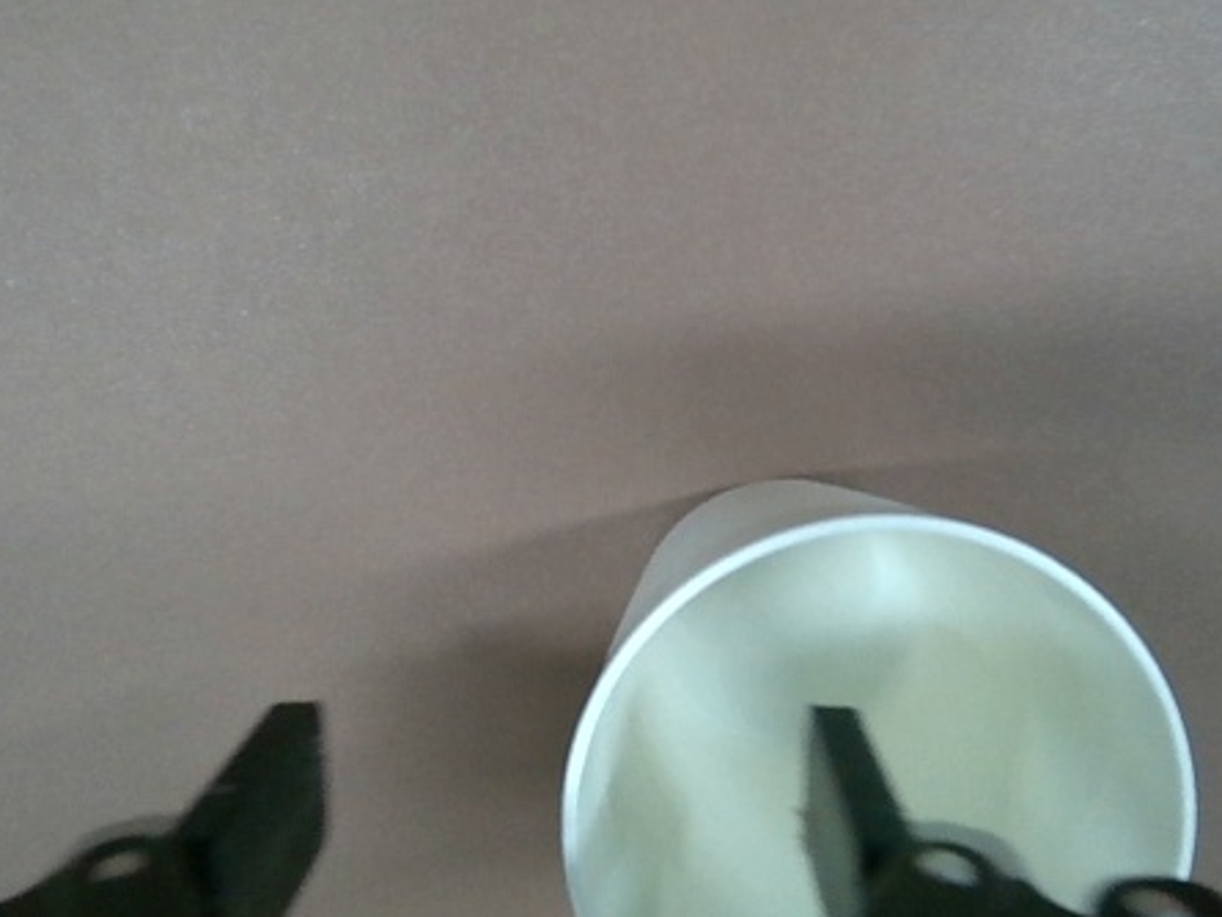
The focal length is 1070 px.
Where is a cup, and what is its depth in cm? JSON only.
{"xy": [1014, 701], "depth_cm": 19.3}
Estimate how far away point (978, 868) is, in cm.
11.1
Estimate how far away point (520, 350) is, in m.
0.207
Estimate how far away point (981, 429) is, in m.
0.209
